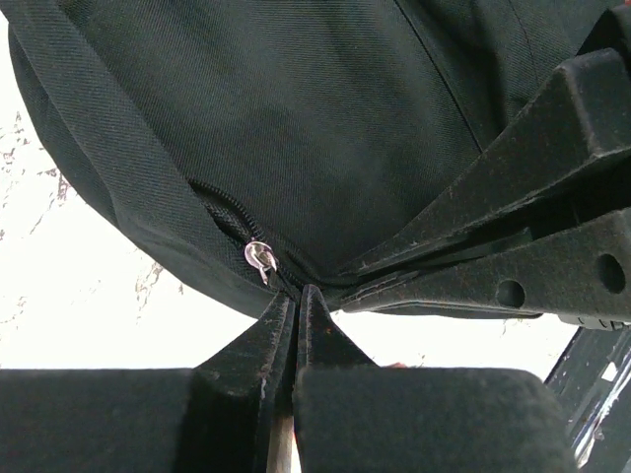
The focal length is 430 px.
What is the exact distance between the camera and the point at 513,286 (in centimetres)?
11.2

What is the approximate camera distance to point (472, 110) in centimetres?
22.7

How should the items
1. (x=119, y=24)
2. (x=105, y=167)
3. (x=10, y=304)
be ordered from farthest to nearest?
1. (x=10, y=304)
2. (x=119, y=24)
3. (x=105, y=167)

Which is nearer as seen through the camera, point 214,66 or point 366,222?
point 214,66

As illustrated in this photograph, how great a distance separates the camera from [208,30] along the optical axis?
203 millimetres

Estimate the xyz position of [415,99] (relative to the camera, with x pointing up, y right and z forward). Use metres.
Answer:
(0.072, 0.053, 0.223)

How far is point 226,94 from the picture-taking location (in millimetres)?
202

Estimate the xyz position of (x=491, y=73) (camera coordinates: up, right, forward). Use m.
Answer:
(0.084, 0.091, 0.219)

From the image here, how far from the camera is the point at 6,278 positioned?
24.4 centimetres

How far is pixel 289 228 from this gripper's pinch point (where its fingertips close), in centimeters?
6.8

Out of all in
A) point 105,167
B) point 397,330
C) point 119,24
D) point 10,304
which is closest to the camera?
point 105,167

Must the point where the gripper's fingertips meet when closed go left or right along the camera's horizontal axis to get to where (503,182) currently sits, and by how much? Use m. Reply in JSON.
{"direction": "right", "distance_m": 0.053}

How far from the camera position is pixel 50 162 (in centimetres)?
24.5

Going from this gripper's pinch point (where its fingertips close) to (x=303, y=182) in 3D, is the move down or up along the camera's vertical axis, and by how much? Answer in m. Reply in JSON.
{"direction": "up", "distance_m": 0.047}

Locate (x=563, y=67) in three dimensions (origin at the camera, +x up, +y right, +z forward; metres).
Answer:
(0.033, 0.048, 0.082)

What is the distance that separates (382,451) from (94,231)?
263 millimetres

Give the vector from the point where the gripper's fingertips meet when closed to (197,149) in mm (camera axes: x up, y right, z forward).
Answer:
(61, -49, 50)

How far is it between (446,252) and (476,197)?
26 mm

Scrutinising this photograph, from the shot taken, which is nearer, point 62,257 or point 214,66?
point 214,66

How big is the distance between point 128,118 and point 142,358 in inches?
6.78

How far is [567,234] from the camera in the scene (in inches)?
3.52

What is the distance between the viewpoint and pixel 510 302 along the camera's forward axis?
0.369ft

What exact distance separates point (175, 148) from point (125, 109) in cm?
4.8

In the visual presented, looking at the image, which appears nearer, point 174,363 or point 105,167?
point 105,167

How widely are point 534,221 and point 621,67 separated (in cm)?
4.5

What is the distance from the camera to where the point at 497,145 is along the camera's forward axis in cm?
10.7

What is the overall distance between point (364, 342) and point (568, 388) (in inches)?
7.85
